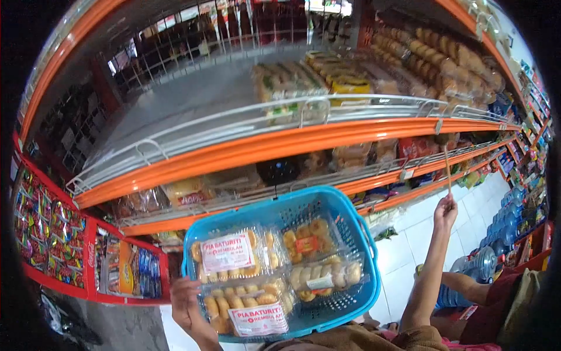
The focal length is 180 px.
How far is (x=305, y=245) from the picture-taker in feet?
1.395

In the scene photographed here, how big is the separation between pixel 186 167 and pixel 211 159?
41 millimetres

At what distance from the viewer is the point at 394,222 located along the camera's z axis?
2.698 ft

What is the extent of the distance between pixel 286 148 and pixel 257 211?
0.191 metres

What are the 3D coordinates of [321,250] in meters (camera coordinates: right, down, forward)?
(0.088, 0.168, 0.404)

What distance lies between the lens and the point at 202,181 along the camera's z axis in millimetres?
331

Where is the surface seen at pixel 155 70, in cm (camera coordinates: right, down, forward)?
(-46.8, -39.5, 42.7)

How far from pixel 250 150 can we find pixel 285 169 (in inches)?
5.82

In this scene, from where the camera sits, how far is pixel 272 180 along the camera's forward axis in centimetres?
37.6

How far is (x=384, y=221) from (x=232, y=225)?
743 mm

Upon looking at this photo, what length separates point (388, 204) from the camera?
76.6cm

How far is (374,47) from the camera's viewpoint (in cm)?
40.2

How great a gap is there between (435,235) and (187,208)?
0.594 meters

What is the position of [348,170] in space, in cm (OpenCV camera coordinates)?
(14.5, -2.3, 39.5)

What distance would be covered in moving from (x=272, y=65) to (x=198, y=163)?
7.69 inches

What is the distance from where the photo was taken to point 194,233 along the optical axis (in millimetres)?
360

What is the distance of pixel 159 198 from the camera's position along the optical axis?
0.356 meters

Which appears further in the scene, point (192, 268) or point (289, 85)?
point (192, 268)

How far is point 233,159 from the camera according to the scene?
0.244 m
